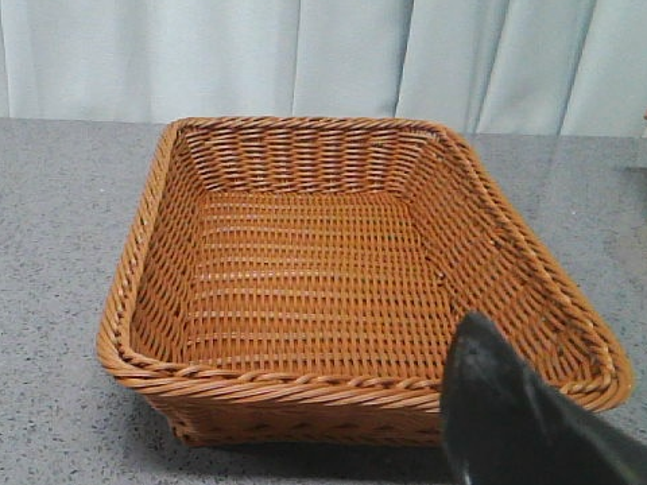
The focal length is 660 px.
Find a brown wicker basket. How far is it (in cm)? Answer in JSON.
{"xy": [340, 390], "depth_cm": 27.6}
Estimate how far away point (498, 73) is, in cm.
71.5
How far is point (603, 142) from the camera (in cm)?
73.1
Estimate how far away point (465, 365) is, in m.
0.094
